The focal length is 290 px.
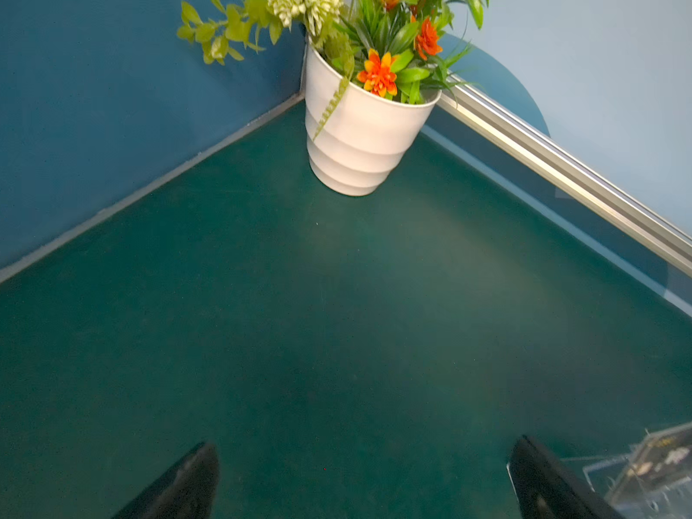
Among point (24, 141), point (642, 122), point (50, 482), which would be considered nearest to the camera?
point (50, 482)

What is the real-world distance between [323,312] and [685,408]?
1.432ft

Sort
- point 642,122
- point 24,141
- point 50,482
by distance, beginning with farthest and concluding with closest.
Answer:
1. point 642,122
2. point 24,141
3. point 50,482

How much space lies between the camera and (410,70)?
0.730ft

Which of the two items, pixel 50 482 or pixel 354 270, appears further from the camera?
pixel 354 270

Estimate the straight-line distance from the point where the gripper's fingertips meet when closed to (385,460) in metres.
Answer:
0.140

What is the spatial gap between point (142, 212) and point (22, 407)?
14.3 cm

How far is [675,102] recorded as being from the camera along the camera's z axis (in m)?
0.306

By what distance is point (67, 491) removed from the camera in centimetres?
16.0

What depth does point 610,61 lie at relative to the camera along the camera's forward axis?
31.5 cm

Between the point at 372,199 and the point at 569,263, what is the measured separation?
11.41 inches

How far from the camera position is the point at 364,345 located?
24.4 centimetres

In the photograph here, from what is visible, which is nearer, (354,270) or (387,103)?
(387,103)

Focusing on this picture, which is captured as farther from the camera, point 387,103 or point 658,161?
point 658,161

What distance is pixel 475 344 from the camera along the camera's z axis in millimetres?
274

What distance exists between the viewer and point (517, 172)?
0.414 m

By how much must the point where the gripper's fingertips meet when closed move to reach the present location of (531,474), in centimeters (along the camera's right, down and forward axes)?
(4.7, 0.2, -1.6)

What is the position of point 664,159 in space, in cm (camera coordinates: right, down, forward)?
(39.2, -11.5, 33.7)

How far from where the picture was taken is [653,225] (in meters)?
0.341

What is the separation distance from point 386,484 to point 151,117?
0.333m

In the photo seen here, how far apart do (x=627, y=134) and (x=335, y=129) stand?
370mm

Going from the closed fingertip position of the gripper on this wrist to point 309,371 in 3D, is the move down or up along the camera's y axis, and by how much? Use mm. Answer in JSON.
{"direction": "down", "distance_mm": 27}

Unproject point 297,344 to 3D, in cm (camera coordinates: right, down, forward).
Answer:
(-3.8, 6.4, 23.1)

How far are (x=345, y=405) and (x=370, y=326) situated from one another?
0.066m

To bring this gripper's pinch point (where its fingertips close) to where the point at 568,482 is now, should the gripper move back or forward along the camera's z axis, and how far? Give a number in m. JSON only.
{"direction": "back", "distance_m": 0.029}

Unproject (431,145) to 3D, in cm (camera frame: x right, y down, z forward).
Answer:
(12.9, -15.7, 43.2)

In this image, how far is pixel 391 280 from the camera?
0.287m
